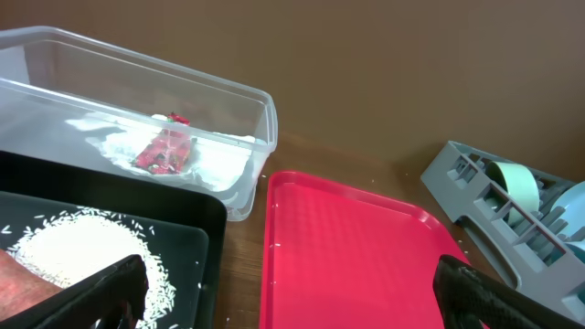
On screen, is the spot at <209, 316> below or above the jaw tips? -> In the photo, the spot at <209, 316> is below the jaw tips.
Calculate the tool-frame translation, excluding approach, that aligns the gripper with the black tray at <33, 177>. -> In the gripper's own frame, pointing the fingers straight at the black tray at <33, 177> calls for a shift of 24.5 centimetres left and 6.0 centimetres down.
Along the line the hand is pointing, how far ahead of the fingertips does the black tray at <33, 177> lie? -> Ignoring sideways offset, the black tray at <33, 177> is ahead of the fingertips along the gripper's pointing direction by 17.2 centimetres.
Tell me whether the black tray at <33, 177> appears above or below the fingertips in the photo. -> In the photo, the black tray at <33, 177> is above the fingertips.
